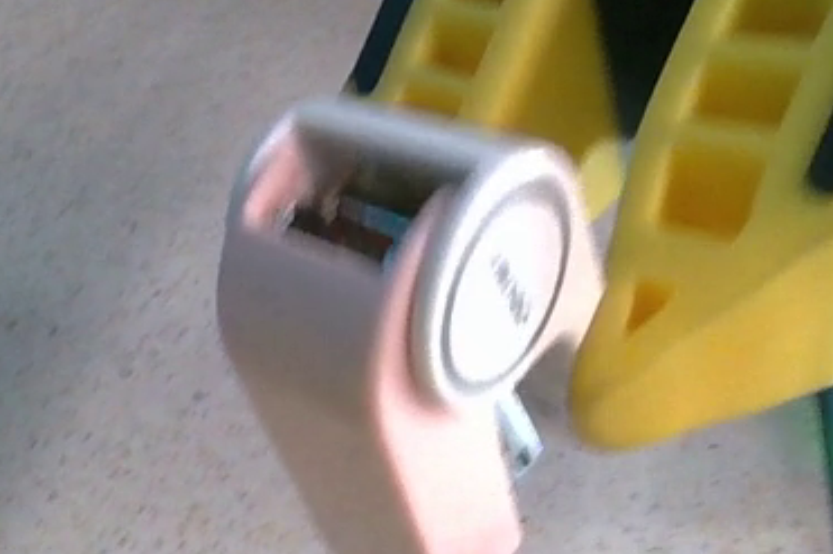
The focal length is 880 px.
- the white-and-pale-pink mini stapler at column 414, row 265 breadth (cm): 3.0
